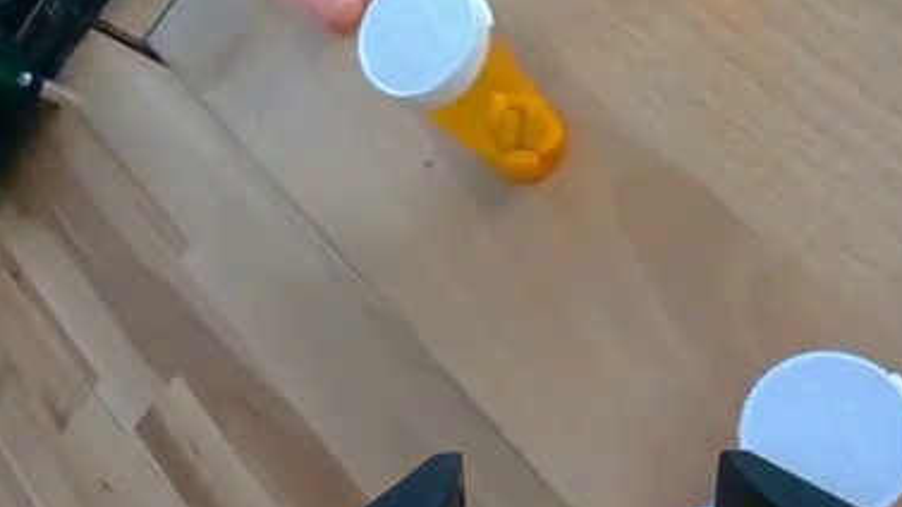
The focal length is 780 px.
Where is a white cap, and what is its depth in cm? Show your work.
Position in the image: (427, 27)
Endpoints: (364, 16), (487, 57)
Apparent size = √((487 − 364)² + (57 − 16)²) = 130 px
Real size ≈ 2.6 cm
Distance from the camera = focal length × real size ÷ apparent size = 780 × 2.6 ÷ 130 = 15.6 cm
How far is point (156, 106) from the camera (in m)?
0.46
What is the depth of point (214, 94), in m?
0.25
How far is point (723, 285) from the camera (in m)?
0.18
